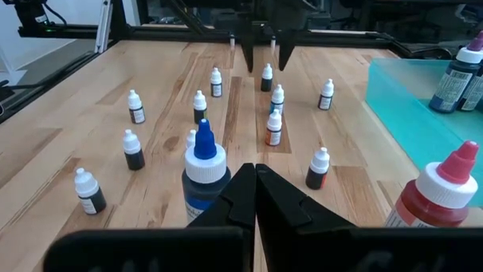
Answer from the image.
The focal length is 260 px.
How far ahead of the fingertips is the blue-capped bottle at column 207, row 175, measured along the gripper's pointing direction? Approximately 0.050 meters.
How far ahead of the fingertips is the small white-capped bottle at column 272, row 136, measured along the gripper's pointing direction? Approximately 0.206 meters.
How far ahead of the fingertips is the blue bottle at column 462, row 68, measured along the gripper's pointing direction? Approximately 0.284 meters.
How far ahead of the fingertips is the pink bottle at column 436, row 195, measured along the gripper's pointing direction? Approximately 0.035 meters.
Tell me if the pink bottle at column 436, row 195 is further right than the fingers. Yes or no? Yes.
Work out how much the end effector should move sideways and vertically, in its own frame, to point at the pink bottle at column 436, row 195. Right by 0.112 meters / down by 0.036 meters.
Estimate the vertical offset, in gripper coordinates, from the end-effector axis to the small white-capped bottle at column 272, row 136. Down by 0.066 meters.
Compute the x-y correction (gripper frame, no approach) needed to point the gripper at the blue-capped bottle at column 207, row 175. Left by 0.027 meters / down by 0.030 meters.
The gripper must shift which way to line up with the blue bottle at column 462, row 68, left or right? Right.
